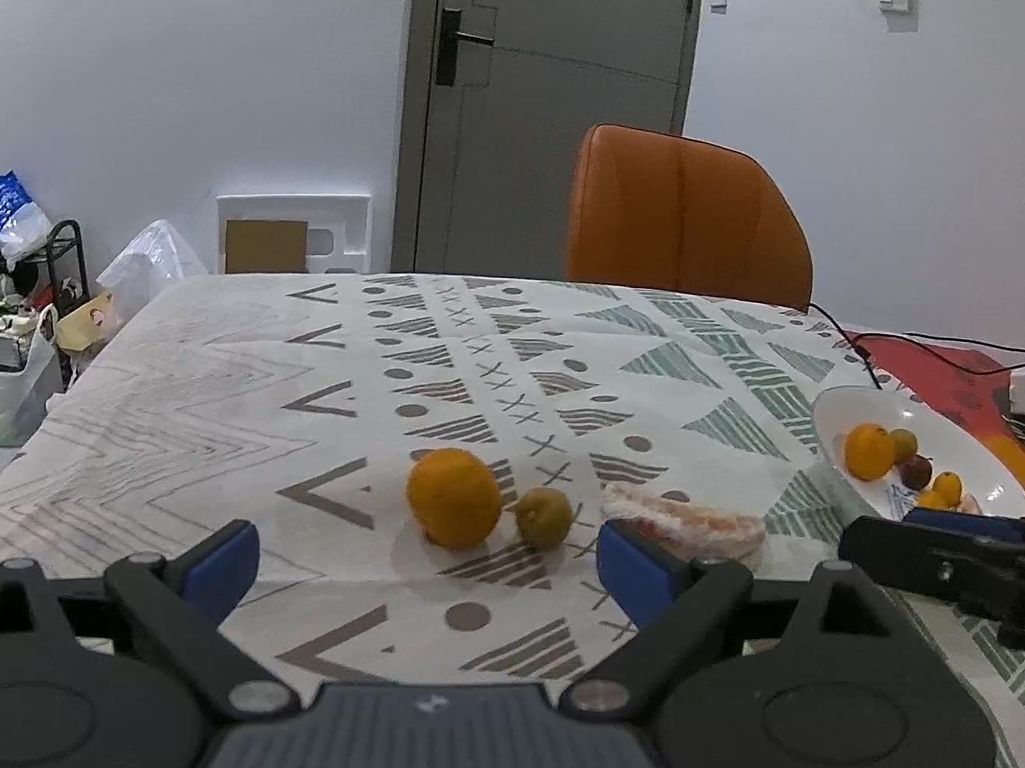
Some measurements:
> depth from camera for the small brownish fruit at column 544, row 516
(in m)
around 0.24m
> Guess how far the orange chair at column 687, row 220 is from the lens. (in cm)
around 80cm
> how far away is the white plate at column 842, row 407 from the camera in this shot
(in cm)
around 32cm
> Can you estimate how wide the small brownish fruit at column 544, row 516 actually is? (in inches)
around 1in
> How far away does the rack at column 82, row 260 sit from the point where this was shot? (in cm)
around 151cm
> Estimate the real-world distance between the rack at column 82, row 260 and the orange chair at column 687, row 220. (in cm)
around 163cm
